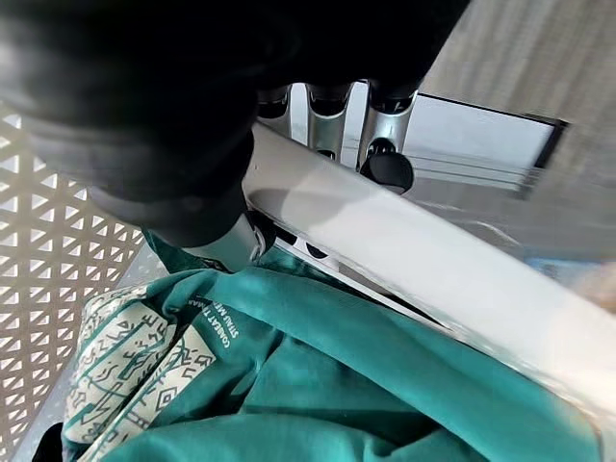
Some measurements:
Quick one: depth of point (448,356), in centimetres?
12.8 cm

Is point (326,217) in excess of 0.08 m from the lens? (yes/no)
yes

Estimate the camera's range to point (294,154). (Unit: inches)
4.3 in

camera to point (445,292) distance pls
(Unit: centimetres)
10.9 cm

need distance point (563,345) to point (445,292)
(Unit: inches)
1.8 in

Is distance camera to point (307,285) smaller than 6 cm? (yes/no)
no

